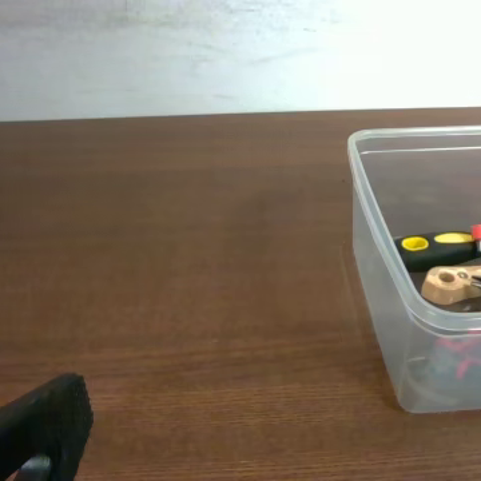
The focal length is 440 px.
<question>Lateral offset, tool tip to the container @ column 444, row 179 in mm?</question>
<answer>About 115 mm right, I think.</answer>
<question>Compute the distance along the gripper's forward axis from the finger tips to the container. [mm]</question>
<answer>Something like 261 mm.</answer>
